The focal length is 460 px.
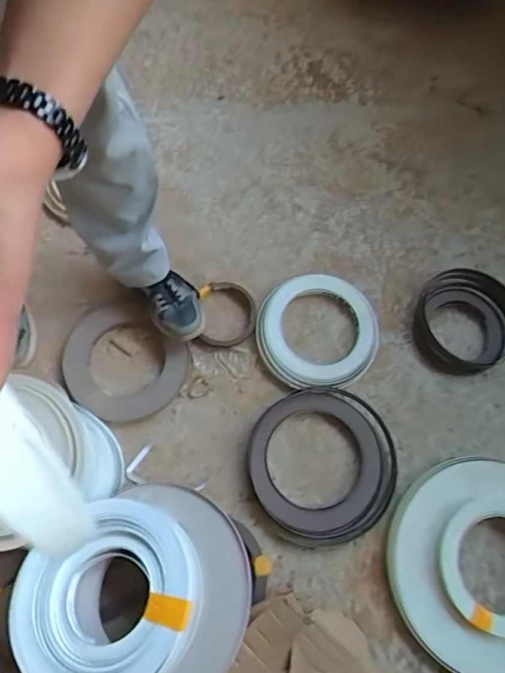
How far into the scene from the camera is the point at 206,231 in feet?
3.642

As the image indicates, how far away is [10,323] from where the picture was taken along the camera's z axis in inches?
9.97

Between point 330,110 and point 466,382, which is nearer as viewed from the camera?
point 466,382

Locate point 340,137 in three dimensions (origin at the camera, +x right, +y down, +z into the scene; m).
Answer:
(0.225, -0.508, 1.179)

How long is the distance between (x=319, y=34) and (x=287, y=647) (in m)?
1.505

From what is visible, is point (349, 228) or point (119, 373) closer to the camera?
point (119, 373)

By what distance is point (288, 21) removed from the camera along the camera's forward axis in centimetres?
133.6

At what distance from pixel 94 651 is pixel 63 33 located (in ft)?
2.691

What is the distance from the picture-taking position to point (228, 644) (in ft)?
2.382

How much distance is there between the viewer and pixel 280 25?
1.307m

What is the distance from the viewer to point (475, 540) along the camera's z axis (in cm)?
86.8

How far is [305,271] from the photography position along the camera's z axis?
1.059 metres

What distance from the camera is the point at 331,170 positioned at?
1142 millimetres

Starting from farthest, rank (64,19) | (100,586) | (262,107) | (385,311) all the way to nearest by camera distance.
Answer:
(262,107), (385,311), (100,586), (64,19)

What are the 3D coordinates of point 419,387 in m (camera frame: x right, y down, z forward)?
(0.342, 0.103, 0.947)

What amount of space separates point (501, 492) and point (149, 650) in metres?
0.670

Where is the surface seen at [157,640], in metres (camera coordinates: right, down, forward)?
(-0.147, 0.468, 0.712)

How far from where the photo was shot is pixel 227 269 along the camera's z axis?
1.078m

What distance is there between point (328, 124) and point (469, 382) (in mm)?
735

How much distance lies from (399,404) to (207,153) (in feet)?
2.550

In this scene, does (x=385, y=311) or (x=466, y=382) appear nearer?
(x=466, y=382)

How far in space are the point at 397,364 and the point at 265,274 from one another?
0.354 m

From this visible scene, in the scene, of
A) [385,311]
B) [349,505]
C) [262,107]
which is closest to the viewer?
[349,505]
